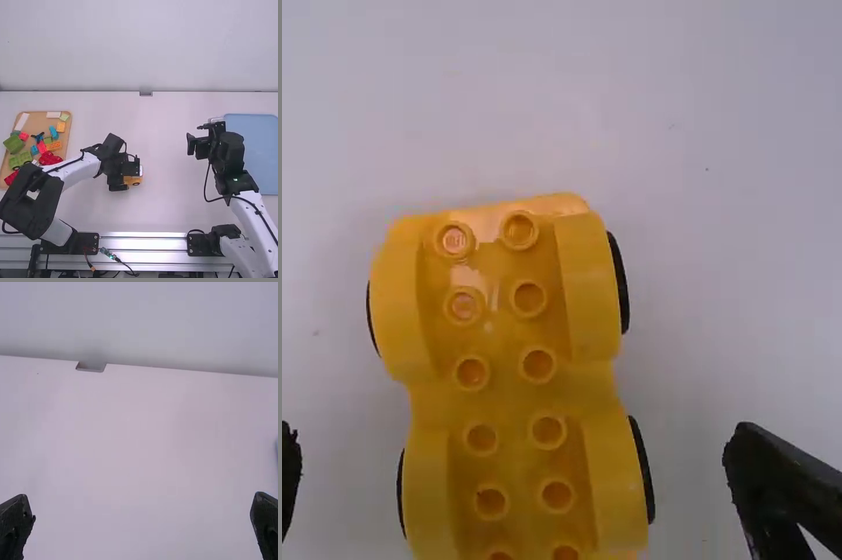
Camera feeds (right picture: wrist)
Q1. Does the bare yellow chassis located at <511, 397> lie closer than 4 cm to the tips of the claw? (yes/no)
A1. Yes

